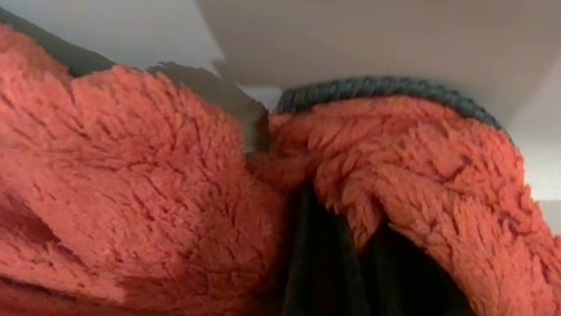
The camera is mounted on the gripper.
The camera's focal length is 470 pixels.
| estimated 3D distance, the spot at (263, 63) to the spot at (308, 42) (mm) | 13 |
| camera-to-spot at (263, 63) distance (mm) | 128 |
| the spot at (388, 52) to the spot at (118, 34) dist (mm) | 68 |
| the spot at (388, 52) distance from viewpoint (mm) | 121 |
| depth to the spot at (308, 42) (mm) | 124 |
| camera-to-spot at (236, 58) distance (mm) | 127 |
| the spot at (118, 34) depth value (mm) | 123 |
